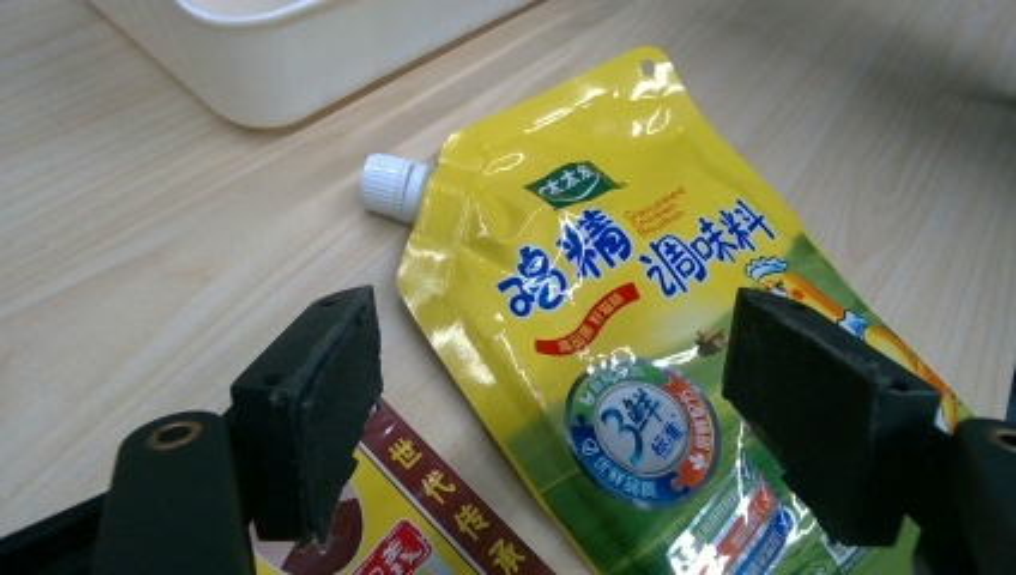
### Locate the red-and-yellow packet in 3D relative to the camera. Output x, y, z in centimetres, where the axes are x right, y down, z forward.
(-2.5, 5.3, 11.5)

